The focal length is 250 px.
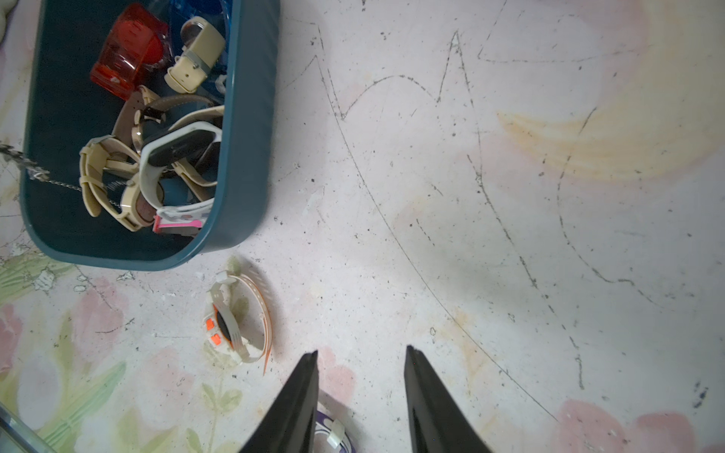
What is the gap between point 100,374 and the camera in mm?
233

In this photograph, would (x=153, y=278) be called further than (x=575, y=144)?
Yes

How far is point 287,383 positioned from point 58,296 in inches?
12.79

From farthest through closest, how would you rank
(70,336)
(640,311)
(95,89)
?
(70,336) > (95,89) > (640,311)

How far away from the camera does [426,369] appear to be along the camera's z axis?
8.2 cm

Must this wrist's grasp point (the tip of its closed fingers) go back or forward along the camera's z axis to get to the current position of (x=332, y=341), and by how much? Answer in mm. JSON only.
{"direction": "forward", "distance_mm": 94}

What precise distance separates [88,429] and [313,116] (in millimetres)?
332

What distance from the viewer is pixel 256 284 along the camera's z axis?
0.675 ft

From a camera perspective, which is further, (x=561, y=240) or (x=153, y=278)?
(x=153, y=278)

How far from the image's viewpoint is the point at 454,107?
7.12 inches

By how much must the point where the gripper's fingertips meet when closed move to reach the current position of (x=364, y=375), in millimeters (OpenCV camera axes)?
(4, 52, 88)

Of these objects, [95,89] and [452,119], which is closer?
[452,119]

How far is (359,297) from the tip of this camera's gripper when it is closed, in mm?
92

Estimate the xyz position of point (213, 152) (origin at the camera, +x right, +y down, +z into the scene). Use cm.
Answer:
(-12.0, -5.3, 20.9)

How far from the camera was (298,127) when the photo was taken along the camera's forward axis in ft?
0.674

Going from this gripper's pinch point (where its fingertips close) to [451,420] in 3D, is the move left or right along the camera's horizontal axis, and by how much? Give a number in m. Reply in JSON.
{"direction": "right", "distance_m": 0.022}

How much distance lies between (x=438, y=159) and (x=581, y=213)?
9.4 cm

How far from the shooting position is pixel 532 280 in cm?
16.4

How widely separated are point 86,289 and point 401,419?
1.003ft

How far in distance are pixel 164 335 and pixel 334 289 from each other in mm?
161

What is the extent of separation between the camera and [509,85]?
0.174 meters

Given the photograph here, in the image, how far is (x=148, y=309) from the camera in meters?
0.226

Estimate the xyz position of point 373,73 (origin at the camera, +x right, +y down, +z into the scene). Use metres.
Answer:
(0.011, -0.106, 0.195)

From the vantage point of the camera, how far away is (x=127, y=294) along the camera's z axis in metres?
0.233

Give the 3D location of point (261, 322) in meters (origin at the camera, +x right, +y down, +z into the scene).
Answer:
(-0.077, 0.074, 0.202)

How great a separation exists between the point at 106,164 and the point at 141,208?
0.194 feet

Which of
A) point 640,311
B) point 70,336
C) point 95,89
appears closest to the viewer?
point 640,311
